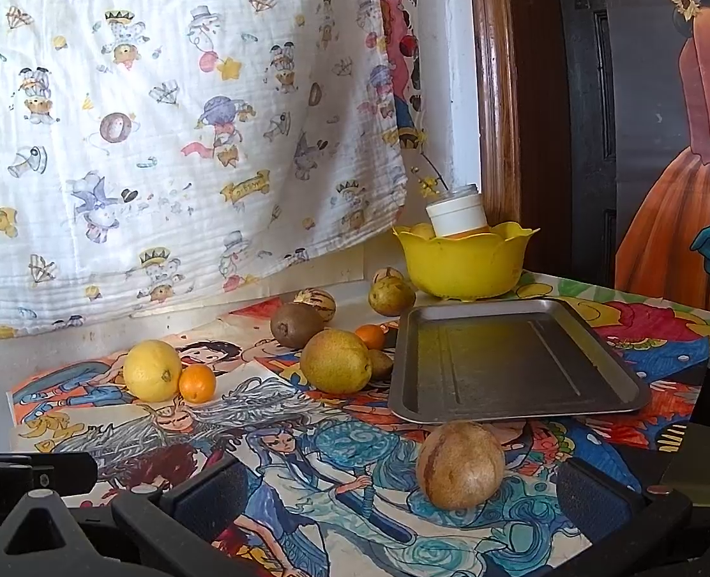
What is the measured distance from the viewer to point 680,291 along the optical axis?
2.513 feet

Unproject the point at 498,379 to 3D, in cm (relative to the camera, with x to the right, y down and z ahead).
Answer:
(12.5, 7.8, 39.9)

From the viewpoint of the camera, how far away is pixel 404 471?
280 mm

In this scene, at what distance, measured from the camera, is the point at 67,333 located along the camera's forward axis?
48.0 centimetres

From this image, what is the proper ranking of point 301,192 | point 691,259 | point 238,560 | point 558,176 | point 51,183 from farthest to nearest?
point 558,176 → point 691,259 → point 301,192 → point 51,183 → point 238,560

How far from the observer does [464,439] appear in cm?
23.4

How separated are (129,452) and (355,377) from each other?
0.188 m

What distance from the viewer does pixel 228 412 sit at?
0.368 m

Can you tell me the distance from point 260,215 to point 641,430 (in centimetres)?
47.3

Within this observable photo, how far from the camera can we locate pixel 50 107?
0.404 m

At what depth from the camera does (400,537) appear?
0.708 feet

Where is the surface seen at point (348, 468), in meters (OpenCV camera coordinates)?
(-0.005, 0.113, 0.286)

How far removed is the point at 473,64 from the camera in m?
0.780

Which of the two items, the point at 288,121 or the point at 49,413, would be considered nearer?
the point at 49,413

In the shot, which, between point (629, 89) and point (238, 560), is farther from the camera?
point (629, 89)

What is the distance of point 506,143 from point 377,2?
1.055ft

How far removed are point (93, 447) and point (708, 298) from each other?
962mm

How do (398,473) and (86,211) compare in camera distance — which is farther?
(86,211)

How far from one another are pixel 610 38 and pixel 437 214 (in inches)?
22.33

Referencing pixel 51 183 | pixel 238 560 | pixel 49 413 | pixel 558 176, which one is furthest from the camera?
pixel 558 176

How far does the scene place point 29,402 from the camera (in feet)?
1.250

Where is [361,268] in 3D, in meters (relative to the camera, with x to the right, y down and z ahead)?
(0.009, -0.031, 0.753)

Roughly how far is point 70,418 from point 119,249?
0.639ft
